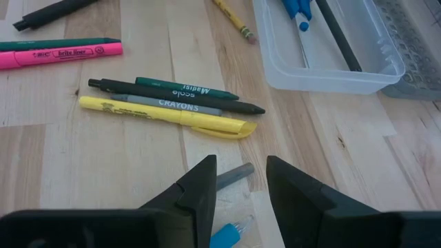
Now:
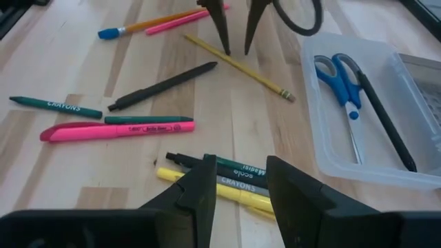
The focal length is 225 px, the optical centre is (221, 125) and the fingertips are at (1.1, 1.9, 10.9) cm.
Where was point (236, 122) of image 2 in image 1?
[174, 41]
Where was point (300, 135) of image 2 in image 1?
[248, 51]
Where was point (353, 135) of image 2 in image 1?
[302, 46]
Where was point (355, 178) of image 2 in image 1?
[304, 89]
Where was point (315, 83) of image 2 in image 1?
out of view
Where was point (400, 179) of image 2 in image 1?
[347, 81]
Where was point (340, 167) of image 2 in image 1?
[287, 74]
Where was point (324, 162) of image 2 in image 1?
[271, 71]
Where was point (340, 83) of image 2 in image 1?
out of view
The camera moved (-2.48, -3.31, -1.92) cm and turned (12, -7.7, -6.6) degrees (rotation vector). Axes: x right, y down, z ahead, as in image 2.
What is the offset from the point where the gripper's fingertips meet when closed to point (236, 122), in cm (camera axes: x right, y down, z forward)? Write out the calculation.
Same point in image 1: (174, 41)
Lens distortion: small
With the camera's turn undone = (174, 41) rotated by (-12, 7.7, 6.6) degrees = (213, 90)
Shift in y = 90 - 122 = -32 px
Pixels from centre = 90 - 125 = -35 px
Depth = (focal length × move down - pixels from centre × move ahead) / shift = (225 × (-3.31) - (-35) × (-1.92)) / (-32) = (-744.75 - 67.2) / (-32) = -811.95 / (-32) = 25.4 cm
Right of the camera = (x - centre x) × depth / focal length = (236 - 221) × 25.4 / 225 = 1.7 cm
Down from the camera = (y - centre y) × depth / focal length = (122 - 125) × 25.4 / 225 = -0.3 cm
From the fingertips = (right, down, depth) - fingertips = (1.7, -0.3, 25.4) - (1.1, 1.9, 10.9) = (0.6, -2.2, 14.5) cm
Between the fingers? no
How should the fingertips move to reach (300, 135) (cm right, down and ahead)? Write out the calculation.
Same point in image 1: (248, 51)
Lens distortion: small
With the camera's turn undone = (248, 51) rotated by (-12, 7.7, 6.6) degrees = (283, 104)
Shift in y = 104 - 135 = -31 px
Pixels from centre = 104 - 125 = -21 px
Depth = (focal length × move down - pixels from centre × move ahead) / shift = (225 × (-3.31) - (-21) × (-1.92)) / (-31) = (-744.75 - 40.32) / (-31) = -785.07 / (-31) = 25.3 cm
Right of the camera = (x - centre x) × depth / focal length = (300 - 221) × 25.3 / 225 = 8.9 cm
Down from the camera = (y - centre y) × depth / focal length = (135 - 125) × 25.3 / 225 = 1.1 cm
From the fingertips = (right, down, depth) - fingertips = (8.9, 1.1, 25.3) - (1.1, 1.9, 10.9) = (7.8, -0.8, 14.4) cm
Between the fingers? no
